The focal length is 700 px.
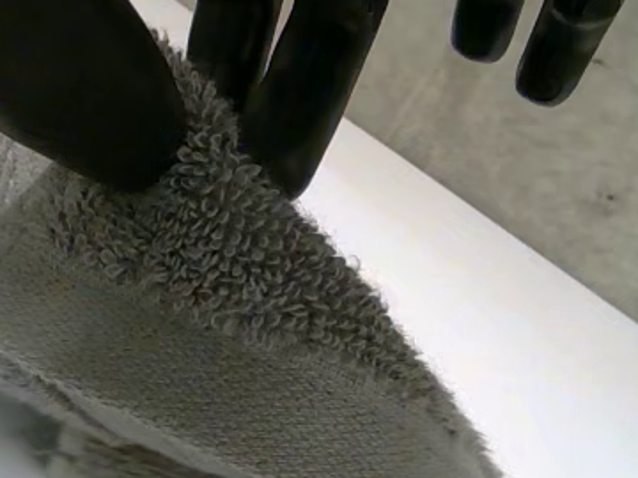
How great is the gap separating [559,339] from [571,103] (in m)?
0.237

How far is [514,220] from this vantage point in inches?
26.74

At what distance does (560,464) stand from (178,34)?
0.553 meters

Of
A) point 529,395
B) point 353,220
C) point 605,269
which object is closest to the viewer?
point 529,395

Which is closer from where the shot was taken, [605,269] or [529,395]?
[529,395]

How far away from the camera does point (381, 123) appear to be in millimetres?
735

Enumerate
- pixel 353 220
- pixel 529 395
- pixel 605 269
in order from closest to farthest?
pixel 529 395 → pixel 353 220 → pixel 605 269

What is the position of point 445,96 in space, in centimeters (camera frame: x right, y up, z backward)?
(12.2, 13.9, -69.7)

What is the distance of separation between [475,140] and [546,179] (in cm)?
7.6

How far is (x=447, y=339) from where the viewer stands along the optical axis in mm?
425

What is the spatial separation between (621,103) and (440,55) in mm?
171

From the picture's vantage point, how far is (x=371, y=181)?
0.605 meters

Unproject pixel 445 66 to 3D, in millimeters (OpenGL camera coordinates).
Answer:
(122, 167, -693)

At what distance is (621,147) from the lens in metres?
0.626

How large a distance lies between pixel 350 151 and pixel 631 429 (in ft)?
1.094

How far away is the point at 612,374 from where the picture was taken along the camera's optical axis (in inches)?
20.03

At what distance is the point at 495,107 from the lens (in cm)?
67.5

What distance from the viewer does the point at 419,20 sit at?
70.0 cm

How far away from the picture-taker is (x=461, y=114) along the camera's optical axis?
692 millimetres

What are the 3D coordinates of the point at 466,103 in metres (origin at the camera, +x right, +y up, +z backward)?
(0.141, 0.130, -0.688)

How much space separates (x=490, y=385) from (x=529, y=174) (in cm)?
31.5
